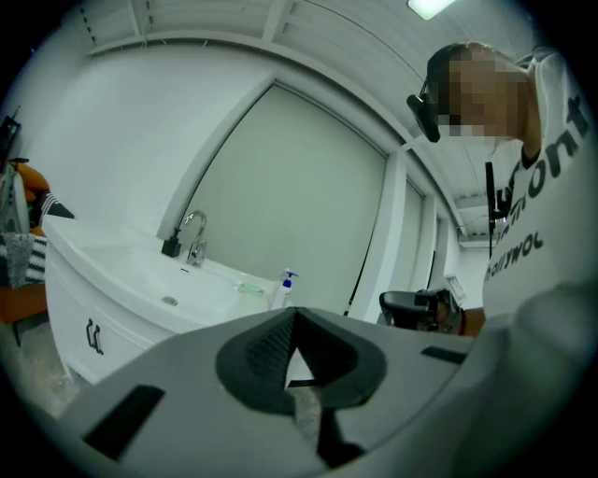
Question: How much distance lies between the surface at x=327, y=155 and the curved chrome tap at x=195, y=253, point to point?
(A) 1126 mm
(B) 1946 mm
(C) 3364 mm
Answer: A

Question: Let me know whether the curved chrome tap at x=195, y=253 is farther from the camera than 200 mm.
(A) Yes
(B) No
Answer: A

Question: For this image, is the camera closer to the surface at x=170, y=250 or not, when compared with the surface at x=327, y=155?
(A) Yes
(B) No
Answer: A

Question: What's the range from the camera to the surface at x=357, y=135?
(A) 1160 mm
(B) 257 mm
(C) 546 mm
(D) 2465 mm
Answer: A

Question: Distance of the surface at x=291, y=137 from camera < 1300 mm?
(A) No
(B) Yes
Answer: B

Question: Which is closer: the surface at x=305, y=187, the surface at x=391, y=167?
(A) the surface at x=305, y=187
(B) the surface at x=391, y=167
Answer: A

